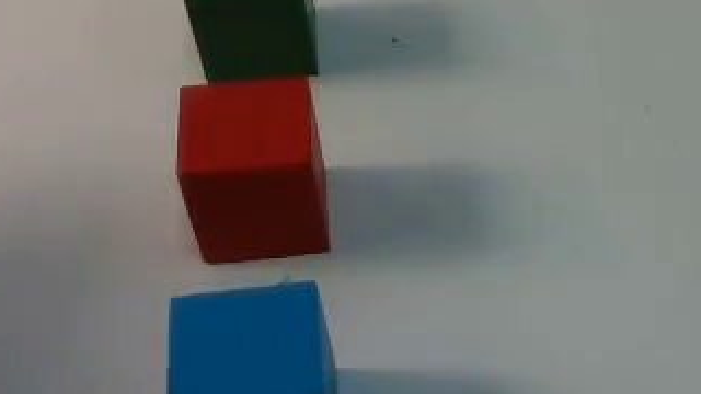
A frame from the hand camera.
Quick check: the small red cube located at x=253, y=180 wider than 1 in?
yes
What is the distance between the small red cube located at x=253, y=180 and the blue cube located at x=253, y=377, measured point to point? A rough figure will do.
4 in
